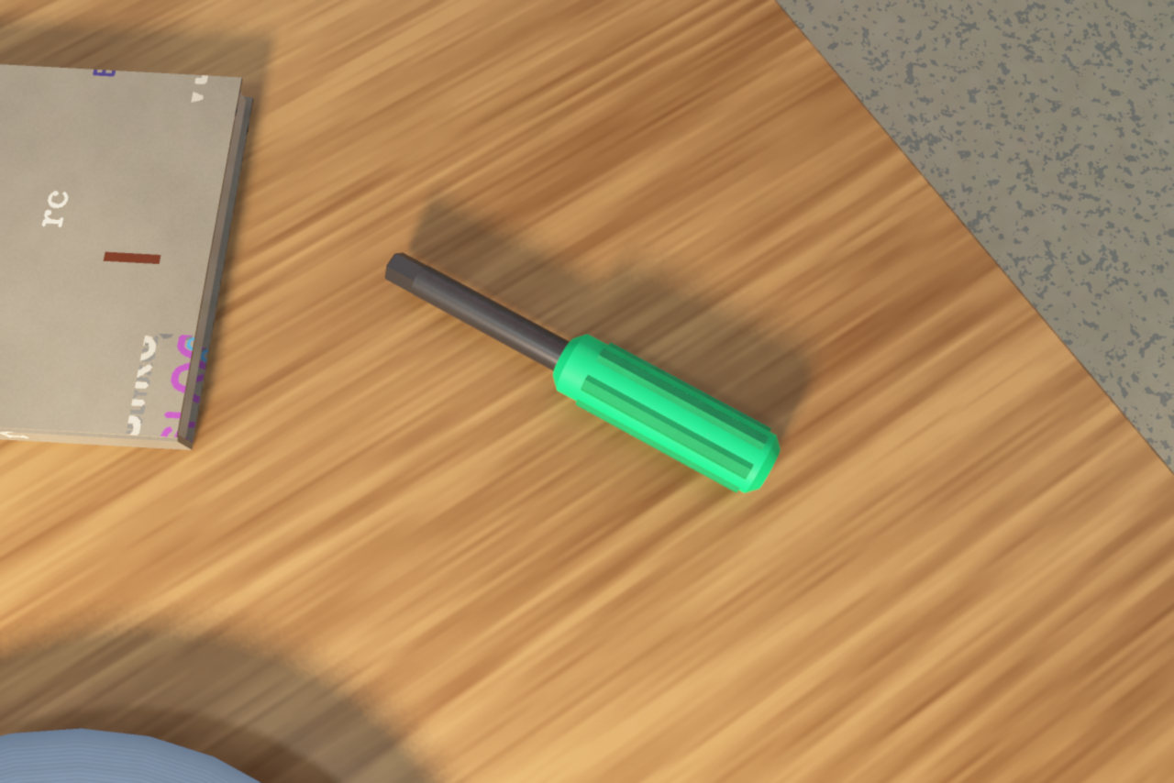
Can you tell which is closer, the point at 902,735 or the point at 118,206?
the point at 902,735

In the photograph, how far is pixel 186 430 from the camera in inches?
11.16

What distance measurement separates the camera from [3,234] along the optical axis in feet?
0.949

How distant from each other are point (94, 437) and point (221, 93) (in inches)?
4.51

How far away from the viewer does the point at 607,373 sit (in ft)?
0.888

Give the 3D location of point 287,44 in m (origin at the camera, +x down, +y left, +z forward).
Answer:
(-0.117, 0.101, 0.323)

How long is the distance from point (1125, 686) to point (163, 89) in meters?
0.338

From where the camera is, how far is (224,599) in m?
0.271

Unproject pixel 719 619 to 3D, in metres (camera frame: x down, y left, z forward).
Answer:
(0.065, -0.038, 0.271)

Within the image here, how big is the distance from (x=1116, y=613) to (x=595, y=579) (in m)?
0.149

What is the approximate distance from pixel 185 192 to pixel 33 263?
0.049 meters

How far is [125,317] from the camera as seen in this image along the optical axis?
0.925 ft

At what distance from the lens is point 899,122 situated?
1084 millimetres

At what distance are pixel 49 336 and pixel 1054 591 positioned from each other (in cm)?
30.0

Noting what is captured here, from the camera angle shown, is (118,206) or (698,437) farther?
(118,206)

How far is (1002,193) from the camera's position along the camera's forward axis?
1.059 meters

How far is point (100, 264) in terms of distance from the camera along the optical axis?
287mm

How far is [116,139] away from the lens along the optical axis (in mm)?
299

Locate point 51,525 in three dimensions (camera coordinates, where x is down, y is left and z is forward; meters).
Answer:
(0.039, 0.155, 0.276)

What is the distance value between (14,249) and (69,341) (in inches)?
1.41
